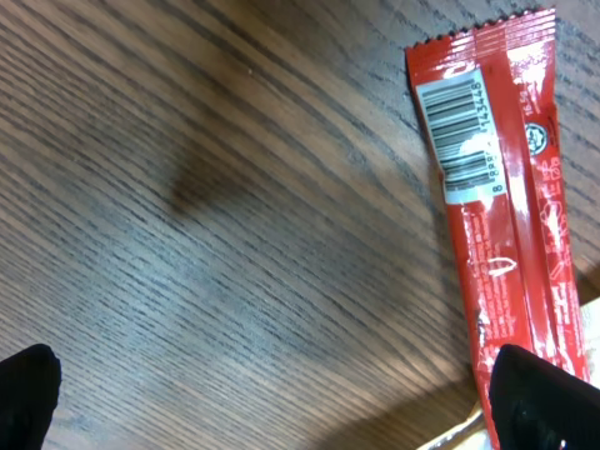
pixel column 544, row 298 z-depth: 123 millimeters
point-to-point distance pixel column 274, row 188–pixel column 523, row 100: 70 millimeters
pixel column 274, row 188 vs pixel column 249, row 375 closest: pixel column 274, row 188
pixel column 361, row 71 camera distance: 109 millimeters
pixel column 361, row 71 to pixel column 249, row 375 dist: 110 millimeters
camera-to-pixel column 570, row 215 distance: 124 millimeters
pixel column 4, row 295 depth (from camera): 137 millimeters
